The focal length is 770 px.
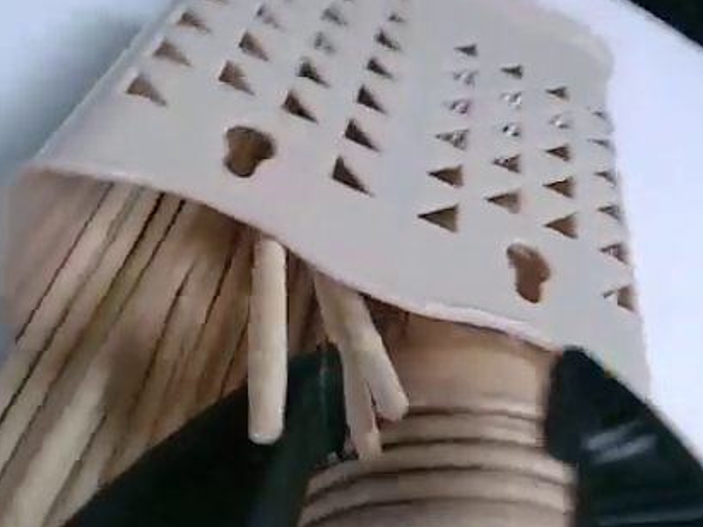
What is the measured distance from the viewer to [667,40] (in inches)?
16.67

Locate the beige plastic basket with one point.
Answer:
(387, 120)

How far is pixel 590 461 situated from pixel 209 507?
1.97 inches

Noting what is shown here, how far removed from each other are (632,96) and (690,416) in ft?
0.57

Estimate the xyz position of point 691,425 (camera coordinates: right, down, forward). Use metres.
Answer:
(0.125, 0.060, 0.282)

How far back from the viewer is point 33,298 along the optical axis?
20.2 cm

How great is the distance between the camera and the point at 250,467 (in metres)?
0.10

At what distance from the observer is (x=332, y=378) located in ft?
0.43

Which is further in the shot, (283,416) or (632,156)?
(632,156)

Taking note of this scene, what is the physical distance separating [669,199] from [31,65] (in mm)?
272

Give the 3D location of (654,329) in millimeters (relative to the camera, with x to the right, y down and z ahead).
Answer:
(120, 26, 302)

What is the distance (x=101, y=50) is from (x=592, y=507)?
25.5 cm

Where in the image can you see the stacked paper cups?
(423, 498)

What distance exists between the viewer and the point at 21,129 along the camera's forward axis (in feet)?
0.85

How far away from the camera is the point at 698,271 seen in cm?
32.9

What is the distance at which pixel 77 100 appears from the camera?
27.3 cm

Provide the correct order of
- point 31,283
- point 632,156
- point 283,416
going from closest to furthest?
point 283,416, point 31,283, point 632,156

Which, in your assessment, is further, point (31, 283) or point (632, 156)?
point (632, 156)

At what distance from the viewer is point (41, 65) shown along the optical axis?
0.28 m
